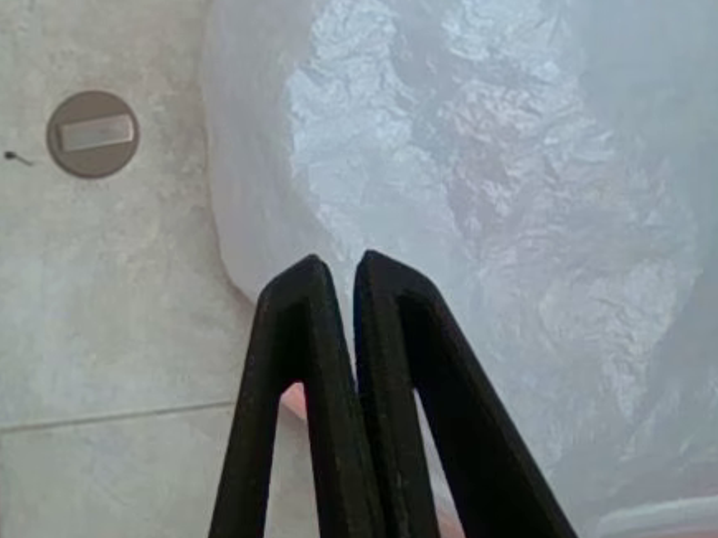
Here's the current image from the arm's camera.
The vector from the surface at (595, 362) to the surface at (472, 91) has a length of 14.8 centimeters.
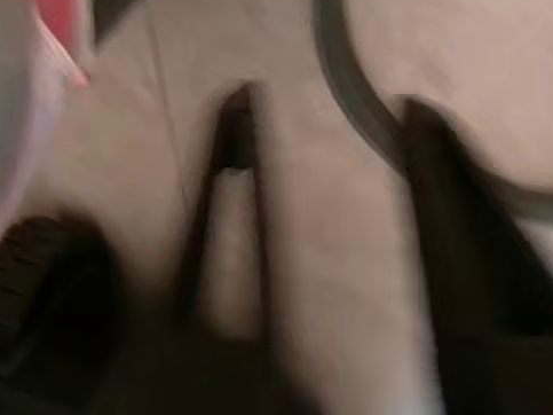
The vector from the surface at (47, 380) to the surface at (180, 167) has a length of 17.9 centimeters.
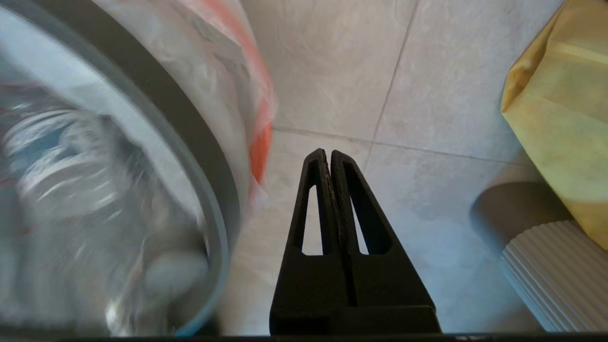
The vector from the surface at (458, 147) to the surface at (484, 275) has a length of 33.6 centimeters.
